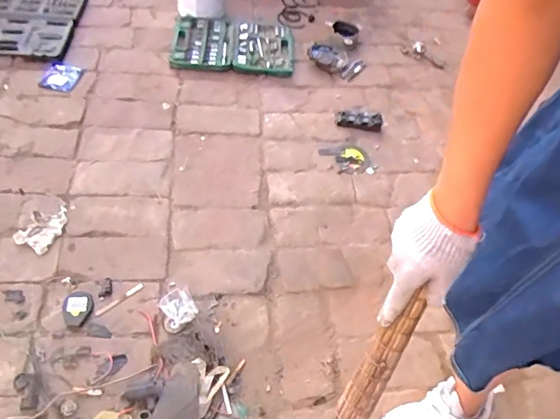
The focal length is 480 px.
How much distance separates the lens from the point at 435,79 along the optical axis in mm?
1553

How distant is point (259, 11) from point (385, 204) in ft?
2.797

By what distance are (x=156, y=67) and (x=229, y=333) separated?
35.01 inches

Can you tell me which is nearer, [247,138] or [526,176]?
[526,176]

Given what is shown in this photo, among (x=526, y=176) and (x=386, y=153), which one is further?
(x=386, y=153)

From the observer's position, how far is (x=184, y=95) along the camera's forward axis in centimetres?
142.2

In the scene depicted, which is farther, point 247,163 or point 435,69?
point 435,69

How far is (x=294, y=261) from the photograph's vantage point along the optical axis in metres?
1.134

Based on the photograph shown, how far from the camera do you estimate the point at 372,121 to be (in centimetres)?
141.3

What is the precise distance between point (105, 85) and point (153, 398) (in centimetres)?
93.2

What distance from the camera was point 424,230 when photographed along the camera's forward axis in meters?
0.522

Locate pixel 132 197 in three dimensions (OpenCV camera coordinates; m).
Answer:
(-0.364, -0.030, 1.195)

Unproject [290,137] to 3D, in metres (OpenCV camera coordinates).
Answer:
(0.030, -0.202, 1.353)

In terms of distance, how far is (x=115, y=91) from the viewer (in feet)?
4.646

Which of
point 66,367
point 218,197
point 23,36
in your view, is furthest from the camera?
point 23,36

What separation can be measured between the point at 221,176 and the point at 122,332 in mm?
465

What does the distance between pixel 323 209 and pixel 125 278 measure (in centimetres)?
50.5

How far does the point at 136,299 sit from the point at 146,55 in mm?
844

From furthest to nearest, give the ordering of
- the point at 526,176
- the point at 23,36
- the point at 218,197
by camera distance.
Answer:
the point at 23,36, the point at 218,197, the point at 526,176

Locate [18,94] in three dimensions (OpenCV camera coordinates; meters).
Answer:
(-0.756, -0.333, 1.401)

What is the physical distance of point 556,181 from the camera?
0.546 m

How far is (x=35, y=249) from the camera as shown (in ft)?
3.570

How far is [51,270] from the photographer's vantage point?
3.476 ft
